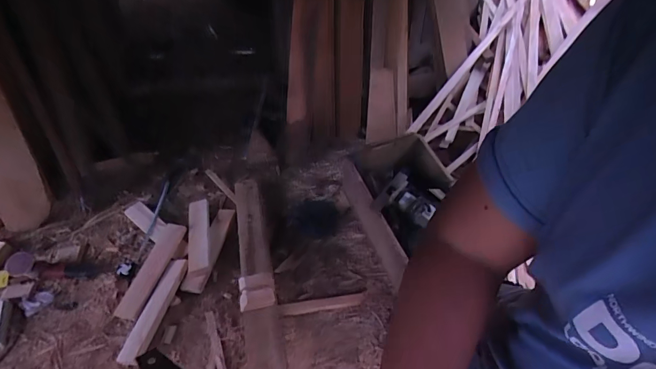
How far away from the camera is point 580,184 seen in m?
0.267

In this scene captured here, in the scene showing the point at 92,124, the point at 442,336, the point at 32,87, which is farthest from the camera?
the point at 92,124

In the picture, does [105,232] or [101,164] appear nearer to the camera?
[105,232]

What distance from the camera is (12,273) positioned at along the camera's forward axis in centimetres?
147.8

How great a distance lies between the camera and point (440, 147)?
5.683 feet

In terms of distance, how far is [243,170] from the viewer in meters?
2.207

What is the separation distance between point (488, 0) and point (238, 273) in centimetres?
182.2

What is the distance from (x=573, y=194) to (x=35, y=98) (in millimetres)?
1997

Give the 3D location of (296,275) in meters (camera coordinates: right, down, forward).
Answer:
(-0.121, 0.354, 1.554)

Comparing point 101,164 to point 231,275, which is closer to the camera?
point 231,275

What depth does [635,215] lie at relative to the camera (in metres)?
0.220

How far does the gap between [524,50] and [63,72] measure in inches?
81.31

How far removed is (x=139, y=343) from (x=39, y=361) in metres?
0.321

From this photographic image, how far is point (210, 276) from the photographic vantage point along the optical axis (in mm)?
1515

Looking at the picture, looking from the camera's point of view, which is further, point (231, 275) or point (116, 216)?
point (116, 216)

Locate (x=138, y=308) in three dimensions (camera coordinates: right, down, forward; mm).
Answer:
(-695, 454, 1467)

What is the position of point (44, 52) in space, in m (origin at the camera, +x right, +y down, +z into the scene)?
(-1.202, -0.562, 1.698)

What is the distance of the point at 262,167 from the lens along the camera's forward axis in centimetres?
201.8

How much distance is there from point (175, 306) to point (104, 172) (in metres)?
0.924

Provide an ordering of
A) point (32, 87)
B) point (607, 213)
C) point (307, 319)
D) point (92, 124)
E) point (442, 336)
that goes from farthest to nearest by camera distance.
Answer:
point (92, 124) → point (32, 87) → point (307, 319) → point (442, 336) → point (607, 213)

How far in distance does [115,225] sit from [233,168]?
660mm

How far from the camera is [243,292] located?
139.5cm

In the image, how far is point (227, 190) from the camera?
1.889 meters
